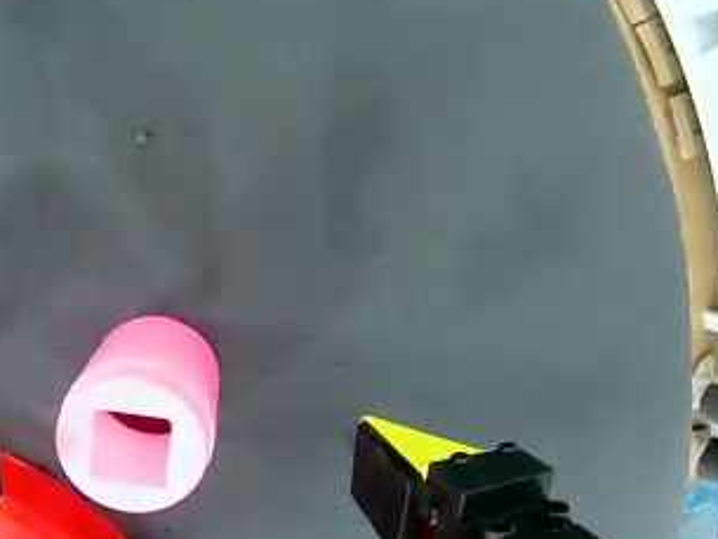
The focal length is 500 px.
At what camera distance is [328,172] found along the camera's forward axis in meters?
0.149

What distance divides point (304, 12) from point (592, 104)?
0.384ft

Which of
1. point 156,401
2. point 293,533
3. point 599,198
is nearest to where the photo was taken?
point 156,401

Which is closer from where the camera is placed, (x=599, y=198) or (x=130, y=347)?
(x=130, y=347)

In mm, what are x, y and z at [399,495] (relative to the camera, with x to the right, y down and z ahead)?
(10, 42, 88)

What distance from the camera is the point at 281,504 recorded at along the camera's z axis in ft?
0.505

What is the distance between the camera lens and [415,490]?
83 mm

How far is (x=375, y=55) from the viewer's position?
0.151 m

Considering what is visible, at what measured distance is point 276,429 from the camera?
151 millimetres

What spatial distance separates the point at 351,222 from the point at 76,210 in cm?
8.4

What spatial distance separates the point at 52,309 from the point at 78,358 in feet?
0.057

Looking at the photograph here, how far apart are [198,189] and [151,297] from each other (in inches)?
1.39

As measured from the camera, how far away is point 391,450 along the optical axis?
94 mm

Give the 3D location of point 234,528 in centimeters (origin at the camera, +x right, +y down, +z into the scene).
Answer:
(-3.7, 8.9, 15.0)

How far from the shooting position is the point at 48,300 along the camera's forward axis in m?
0.128

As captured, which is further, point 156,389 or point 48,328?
point 48,328

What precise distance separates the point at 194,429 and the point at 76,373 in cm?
6.5

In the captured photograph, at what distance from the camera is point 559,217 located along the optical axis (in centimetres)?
17.4

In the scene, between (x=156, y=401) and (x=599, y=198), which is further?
(x=599, y=198)

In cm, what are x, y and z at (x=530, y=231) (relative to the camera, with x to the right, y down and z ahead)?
(6.2, -1.2, 17.1)

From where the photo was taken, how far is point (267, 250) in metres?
0.146

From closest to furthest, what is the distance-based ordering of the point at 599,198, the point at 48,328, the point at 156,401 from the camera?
1. the point at 156,401
2. the point at 48,328
3. the point at 599,198

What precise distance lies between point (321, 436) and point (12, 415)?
0.101 metres
